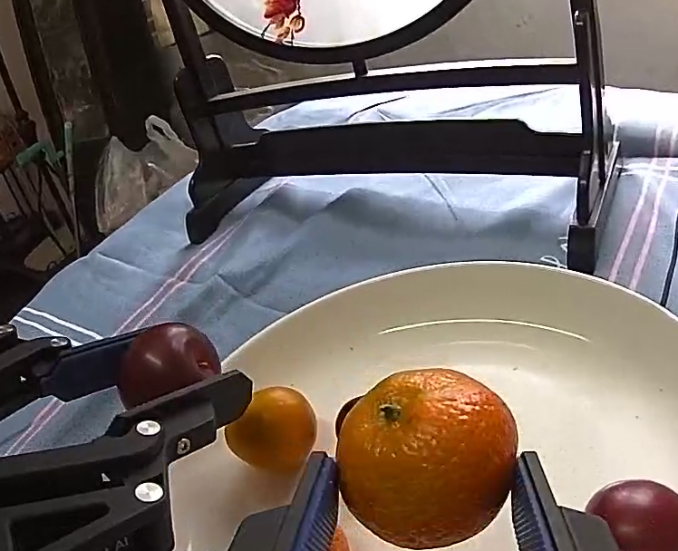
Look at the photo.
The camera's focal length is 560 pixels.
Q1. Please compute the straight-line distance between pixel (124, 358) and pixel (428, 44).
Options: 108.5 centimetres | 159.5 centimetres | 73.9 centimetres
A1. 108.5 centimetres

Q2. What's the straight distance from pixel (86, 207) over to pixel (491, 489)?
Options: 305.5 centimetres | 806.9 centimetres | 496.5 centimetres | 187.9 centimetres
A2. 187.9 centimetres

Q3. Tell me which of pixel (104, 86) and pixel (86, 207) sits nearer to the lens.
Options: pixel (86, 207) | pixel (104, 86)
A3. pixel (104, 86)

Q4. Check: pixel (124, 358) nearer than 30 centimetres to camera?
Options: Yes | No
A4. Yes

